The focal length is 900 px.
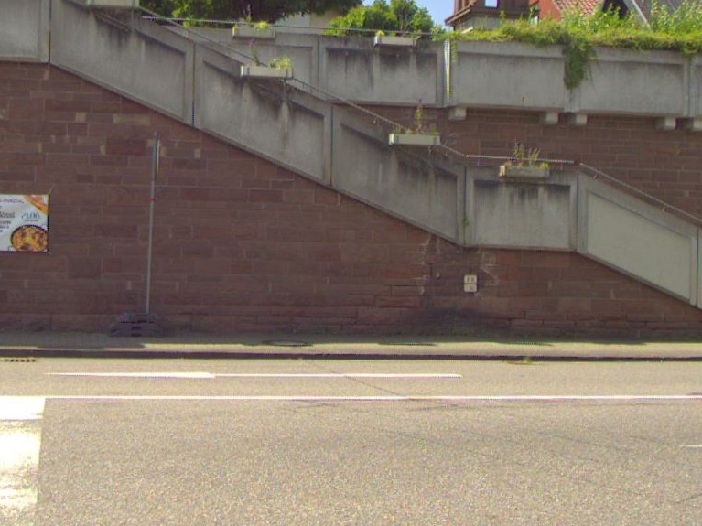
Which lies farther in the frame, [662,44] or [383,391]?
[662,44]

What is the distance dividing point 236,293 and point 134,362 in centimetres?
380

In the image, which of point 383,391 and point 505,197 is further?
point 505,197

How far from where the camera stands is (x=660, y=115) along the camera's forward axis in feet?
64.6

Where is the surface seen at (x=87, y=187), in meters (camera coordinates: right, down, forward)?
(-4.12, -1.15, 13.68)

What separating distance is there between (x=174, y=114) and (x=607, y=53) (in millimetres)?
9497

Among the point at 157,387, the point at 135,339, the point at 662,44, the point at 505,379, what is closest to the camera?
the point at 157,387

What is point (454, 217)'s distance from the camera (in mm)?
15521

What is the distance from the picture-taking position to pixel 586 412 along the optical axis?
815 cm

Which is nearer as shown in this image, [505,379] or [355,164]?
[505,379]

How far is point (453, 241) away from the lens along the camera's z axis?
15.7m

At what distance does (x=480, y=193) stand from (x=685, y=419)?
7893 millimetres

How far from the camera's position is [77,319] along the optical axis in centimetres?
1366

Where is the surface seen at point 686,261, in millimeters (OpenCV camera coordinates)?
(5633, -49, 16899)

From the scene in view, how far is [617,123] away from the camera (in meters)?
19.7

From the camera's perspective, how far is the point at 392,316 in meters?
15.3

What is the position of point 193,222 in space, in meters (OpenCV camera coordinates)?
(-2.51, -0.62, 14.23)

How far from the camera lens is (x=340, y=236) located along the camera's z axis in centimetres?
1504

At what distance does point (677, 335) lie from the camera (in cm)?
1617

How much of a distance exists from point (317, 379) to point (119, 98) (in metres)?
6.32

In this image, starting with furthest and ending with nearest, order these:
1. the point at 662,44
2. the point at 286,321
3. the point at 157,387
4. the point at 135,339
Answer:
the point at 662,44 → the point at 286,321 → the point at 135,339 → the point at 157,387

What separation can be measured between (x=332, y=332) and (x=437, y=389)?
546 cm

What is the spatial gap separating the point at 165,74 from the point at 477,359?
245 inches
